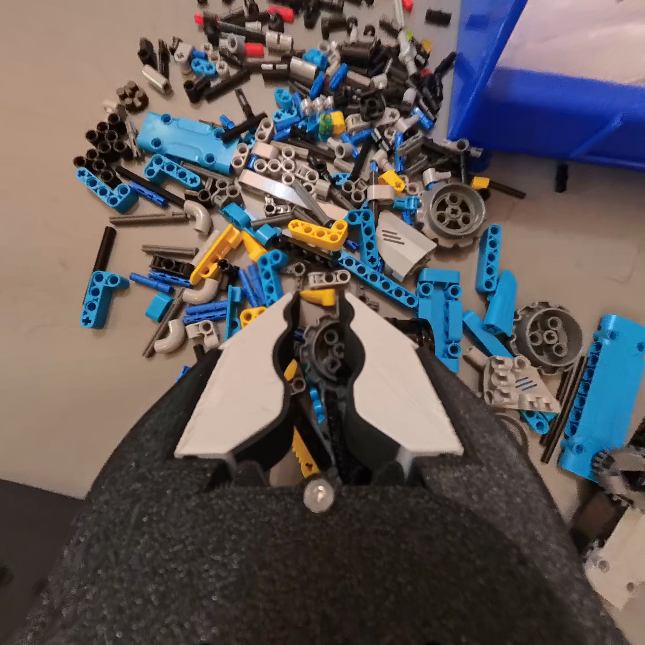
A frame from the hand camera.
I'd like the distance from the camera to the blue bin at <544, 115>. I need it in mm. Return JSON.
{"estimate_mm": 122}
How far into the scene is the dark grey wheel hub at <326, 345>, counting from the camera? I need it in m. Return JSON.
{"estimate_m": 0.139}
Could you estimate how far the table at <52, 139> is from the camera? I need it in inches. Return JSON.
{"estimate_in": 6.4}
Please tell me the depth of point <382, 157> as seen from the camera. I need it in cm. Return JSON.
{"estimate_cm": 15.8}
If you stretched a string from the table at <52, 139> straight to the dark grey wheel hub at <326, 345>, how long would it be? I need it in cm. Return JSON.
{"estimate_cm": 20.6}
